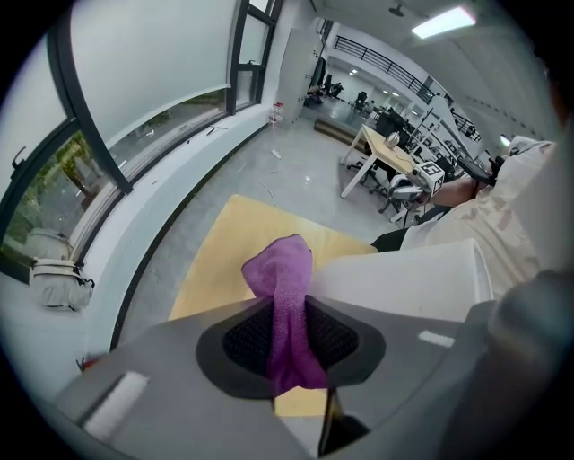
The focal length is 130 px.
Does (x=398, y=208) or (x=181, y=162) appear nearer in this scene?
(x=181, y=162)

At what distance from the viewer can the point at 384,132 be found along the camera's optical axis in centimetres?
155.0

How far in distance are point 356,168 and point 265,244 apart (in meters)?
2.51

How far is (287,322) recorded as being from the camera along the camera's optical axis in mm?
92

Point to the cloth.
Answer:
(285, 296)

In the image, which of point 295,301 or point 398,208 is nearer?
point 295,301

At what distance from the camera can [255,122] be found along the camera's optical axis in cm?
179.9

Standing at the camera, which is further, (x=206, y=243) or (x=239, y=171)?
(x=239, y=171)

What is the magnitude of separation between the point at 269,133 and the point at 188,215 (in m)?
2.03

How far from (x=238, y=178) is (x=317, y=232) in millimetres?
1379

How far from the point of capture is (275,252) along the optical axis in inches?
5.03

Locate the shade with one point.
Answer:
(408, 275)

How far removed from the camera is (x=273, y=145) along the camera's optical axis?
1995 millimetres

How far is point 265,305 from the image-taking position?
0.09 m

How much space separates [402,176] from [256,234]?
19.23 inches

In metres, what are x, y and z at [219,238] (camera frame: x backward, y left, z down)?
(-0.370, 0.197, 0.028)

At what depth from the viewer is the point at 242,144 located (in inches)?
69.61

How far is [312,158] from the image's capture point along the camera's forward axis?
205.8cm

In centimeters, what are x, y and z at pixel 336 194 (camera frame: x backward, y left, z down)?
(-176.7, -68.8, -47.6)
